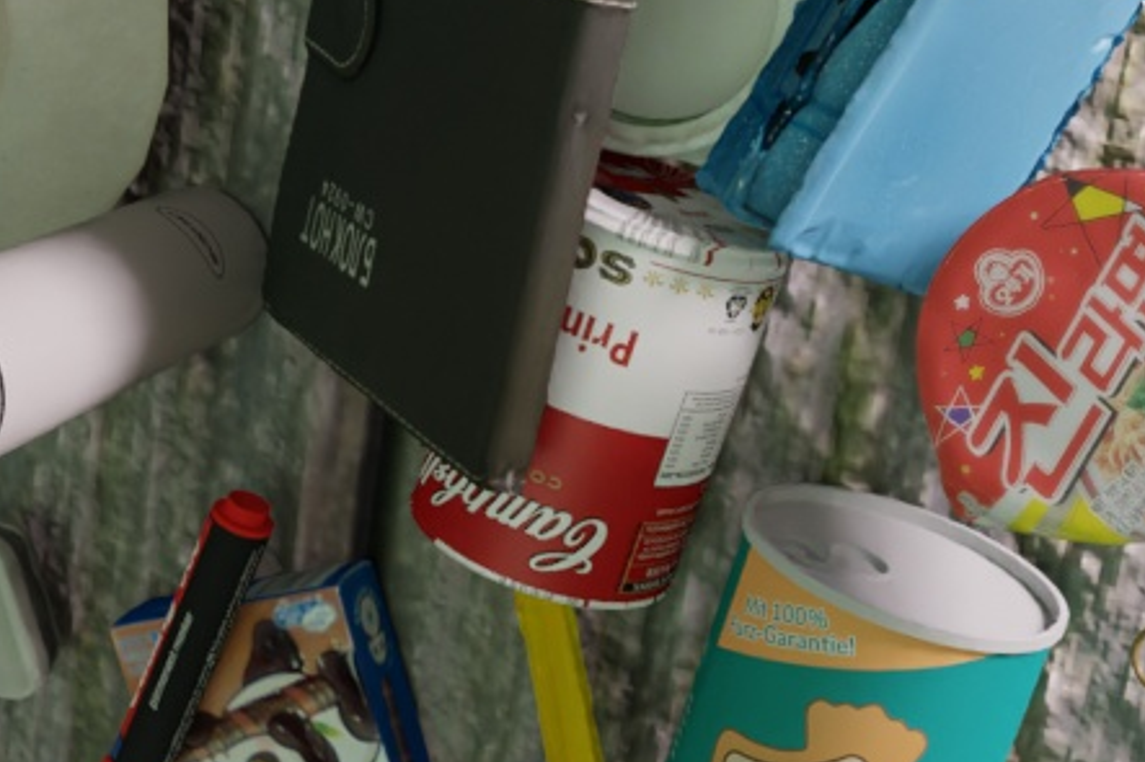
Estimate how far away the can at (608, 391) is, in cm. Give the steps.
Opposite edges: (722, 204), (501, 586)
True size: about 13.3 cm
Size in the image = sqrt((722 - 501)^2 + (586 - 204)^2) = 441 px
Focal length: about 2370 px
Depth = focal length * true size / size in the image = 2370 * 13.3 / 441 = 71.5 cm
